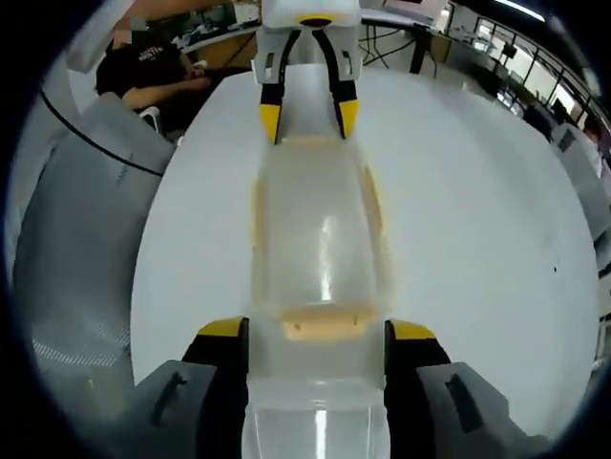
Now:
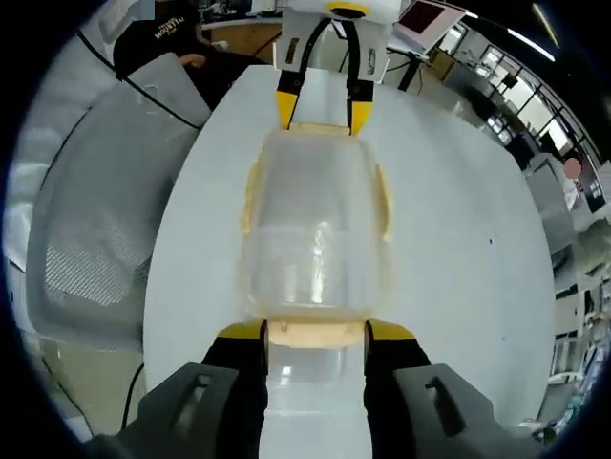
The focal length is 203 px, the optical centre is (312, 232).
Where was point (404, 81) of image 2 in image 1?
[415, 62]
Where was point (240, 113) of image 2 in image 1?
[205, 144]
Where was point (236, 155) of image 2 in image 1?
[197, 217]
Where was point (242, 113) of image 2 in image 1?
[208, 144]
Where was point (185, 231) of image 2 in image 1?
[153, 339]
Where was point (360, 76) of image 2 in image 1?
moved
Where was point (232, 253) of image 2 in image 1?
hidden
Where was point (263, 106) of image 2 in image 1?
[235, 127]
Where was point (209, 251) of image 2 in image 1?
hidden
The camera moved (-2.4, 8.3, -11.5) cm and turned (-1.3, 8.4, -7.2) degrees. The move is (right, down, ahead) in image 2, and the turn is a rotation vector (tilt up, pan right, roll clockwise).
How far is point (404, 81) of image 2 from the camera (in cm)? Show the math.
Same point in image 1: (415, 62)
Lens distortion: too large to triangulate
Depth by eye ≈ 59.7 cm
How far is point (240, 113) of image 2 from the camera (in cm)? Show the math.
Same point in image 1: (205, 144)
Lens distortion: too large to triangulate
Depth by eye ≈ 32.3 cm
